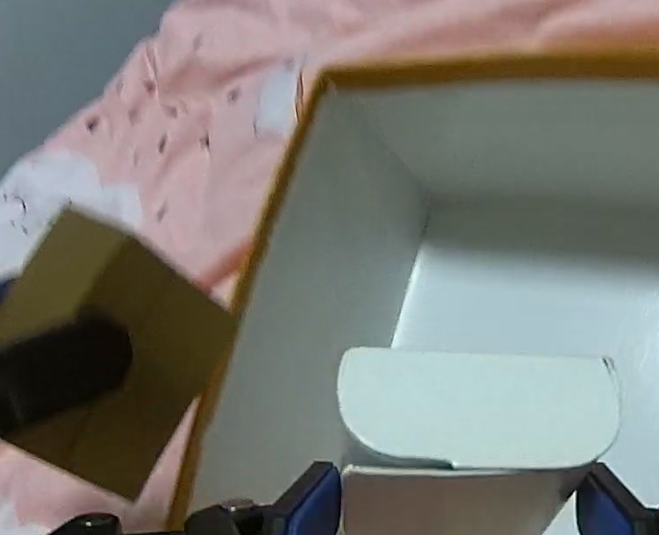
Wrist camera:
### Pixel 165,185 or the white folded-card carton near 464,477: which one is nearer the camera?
the white folded-card carton near 464,477

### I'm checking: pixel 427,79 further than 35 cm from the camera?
no

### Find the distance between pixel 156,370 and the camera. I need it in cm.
Maybe 15.9 cm.

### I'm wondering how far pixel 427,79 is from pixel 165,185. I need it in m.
0.303 m or so.

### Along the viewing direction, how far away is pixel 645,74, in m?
About 0.191 m.

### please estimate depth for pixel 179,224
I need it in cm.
I'd say 45.8 cm.

